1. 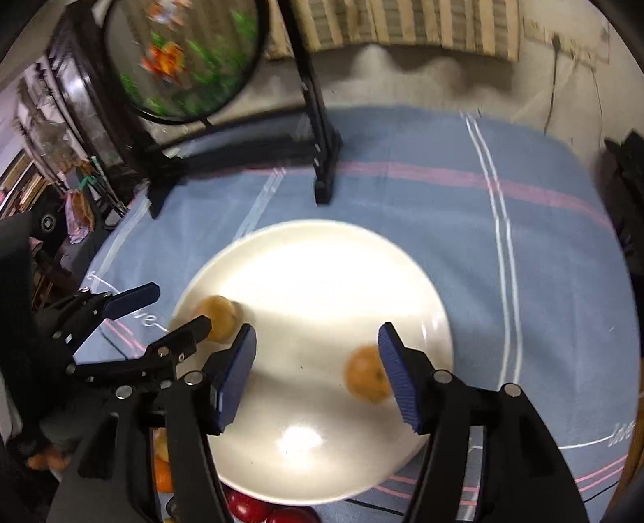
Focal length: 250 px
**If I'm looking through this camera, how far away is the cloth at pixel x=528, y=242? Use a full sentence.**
The cloth at pixel x=528, y=242 sits 200 mm from the camera.

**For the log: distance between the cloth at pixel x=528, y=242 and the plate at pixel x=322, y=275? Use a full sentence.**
The actual distance between the cloth at pixel x=528, y=242 and the plate at pixel x=322, y=275 is close to 223 mm.

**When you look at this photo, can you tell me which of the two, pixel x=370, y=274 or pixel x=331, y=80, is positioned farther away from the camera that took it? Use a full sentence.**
Comparing pixel x=331, y=80 and pixel x=370, y=274, the more distant object is pixel x=331, y=80.

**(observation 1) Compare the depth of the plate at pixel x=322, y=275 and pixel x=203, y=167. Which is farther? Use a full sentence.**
Comparing the plate at pixel x=322, y=275 with pixel x=203, y=167, the object at greater depth is pixel x=203, y=167.

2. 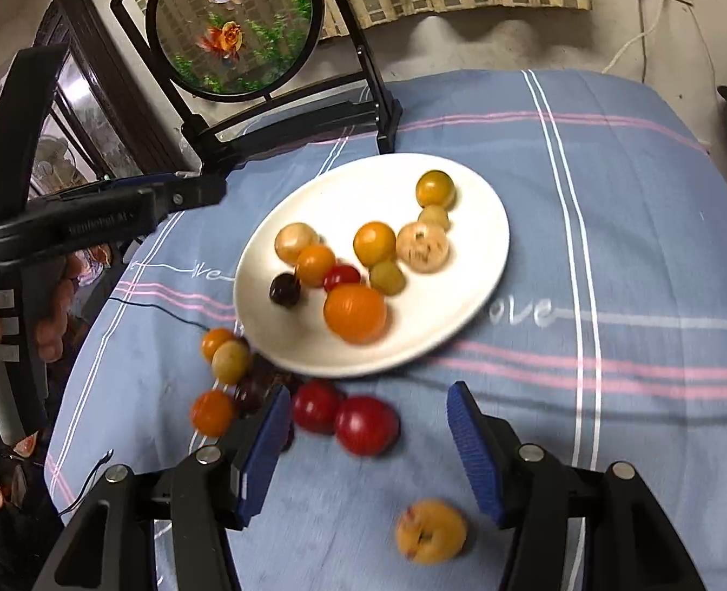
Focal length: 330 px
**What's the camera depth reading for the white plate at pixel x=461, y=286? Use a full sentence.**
The camera sees the white plate at pixel x=461, y=286 at a depth of 250 mm.

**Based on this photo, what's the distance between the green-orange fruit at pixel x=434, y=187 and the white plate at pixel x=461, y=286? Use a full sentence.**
Measured point to point, the green-orange fruit at pixel x=434, y=187 and the white plate at pixel x=461, y=286 are 100 mm apart.

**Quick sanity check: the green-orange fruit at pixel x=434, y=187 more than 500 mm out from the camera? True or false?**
false

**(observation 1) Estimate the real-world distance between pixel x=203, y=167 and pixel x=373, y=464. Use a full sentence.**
As the crow flies, pixel x=203, y=167 to pixel x=373, y=464 is 469 mm.

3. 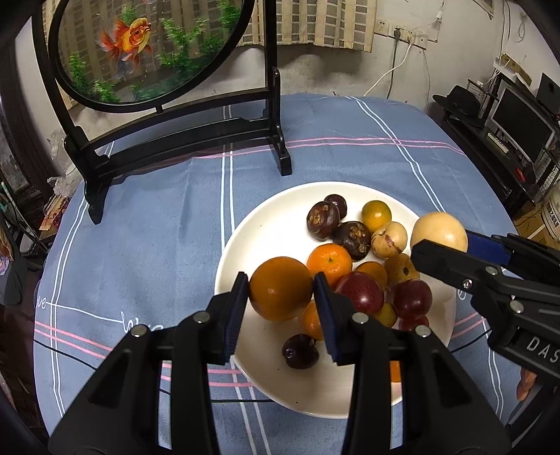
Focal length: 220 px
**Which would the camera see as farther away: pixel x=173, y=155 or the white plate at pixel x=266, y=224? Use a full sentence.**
Between pixel x=173, y=155 and the white plate at pixel x=266, y=224, the more distant from the lens is pixel x=173, y=155.

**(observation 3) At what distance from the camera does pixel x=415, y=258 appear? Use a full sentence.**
Looking through the camera, pixel x=415, y=258 is about 99 mm away.

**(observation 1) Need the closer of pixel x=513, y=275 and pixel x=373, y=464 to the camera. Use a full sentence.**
Of pixel x=513, y=275 and pixel x=373, y=464, the shallower in depth is pixel x=373, y=464.

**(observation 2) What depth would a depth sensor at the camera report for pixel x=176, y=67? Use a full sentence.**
Pixel x=176, y=67 has a depth from the camera of 389 mm.

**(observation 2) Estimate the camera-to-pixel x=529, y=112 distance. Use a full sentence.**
From the lens, pixel x=529, y=112 is about 347 mm away.

